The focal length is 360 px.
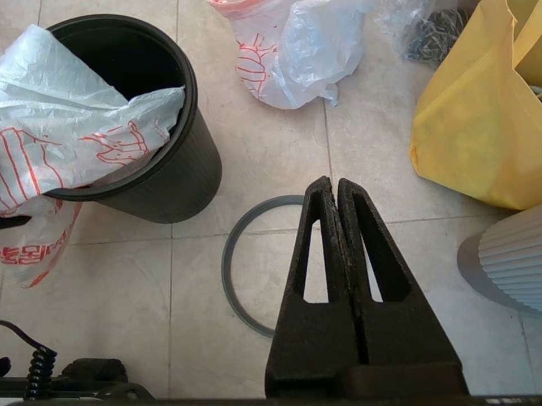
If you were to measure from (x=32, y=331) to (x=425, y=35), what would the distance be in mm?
896

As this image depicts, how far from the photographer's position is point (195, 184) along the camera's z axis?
578mm

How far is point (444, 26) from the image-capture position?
0.652 metres

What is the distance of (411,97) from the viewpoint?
2.291ft

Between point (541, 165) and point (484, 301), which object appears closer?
point (541, 165)

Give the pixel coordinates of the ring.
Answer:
[232, 265]

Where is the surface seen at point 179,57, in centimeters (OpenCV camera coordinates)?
(-11.5, -18.6, 47.6)

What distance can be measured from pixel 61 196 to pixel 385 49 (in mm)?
635

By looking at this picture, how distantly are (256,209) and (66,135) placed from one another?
315mm

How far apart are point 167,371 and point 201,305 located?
0.118 metres

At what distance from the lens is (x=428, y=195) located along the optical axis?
651 millimetres

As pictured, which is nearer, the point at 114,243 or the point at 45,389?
the point at 45,389

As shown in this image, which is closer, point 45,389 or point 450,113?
point 45,389

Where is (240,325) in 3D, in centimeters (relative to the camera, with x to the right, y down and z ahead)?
(-5.1, 21.1, 63.0)

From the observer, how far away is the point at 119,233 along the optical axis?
695 millimetres

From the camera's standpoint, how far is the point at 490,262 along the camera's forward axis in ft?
1.647

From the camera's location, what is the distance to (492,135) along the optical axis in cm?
49.2

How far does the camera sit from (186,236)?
2.240 ft
